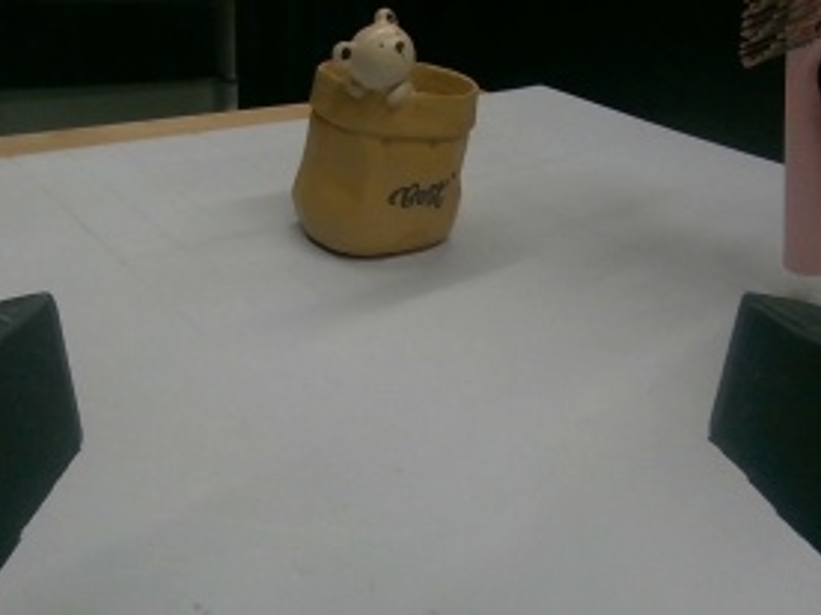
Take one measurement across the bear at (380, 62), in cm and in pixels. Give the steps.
Actual size ≈ 2.6 cm
Edges: (359, 82), (408, 39)
Size in the image = √((408 - 359)² + (82 - 39)²) = 65 px
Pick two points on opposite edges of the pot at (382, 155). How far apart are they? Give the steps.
Actual size ≈ 7.3 cm
Edges: (307, 145), (459, 173)
Size in the image = √((459 - 307)² + (173 - 145)²) = 155 px
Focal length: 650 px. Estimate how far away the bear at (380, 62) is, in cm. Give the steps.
Distance = focal length · actual size / size in the image = 650 · 2.6 / 65 = 26.0 cm
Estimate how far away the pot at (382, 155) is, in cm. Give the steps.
Distance = focal length · actual size / size in the image = 650 · 7.3 / 155 = 30.6 cm
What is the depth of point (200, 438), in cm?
20.4
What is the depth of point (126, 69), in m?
1.638
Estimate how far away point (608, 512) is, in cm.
19.7
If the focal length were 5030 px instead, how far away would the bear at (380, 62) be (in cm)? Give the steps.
Distance = focal length · actual size / size in the image = 5030 · 2.6 / 65 = 201.2 cm
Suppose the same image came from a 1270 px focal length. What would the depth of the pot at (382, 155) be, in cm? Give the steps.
Distance = focal length · actual size / size in the image = 1270 · 7.3 / 155 = 59.8 cm
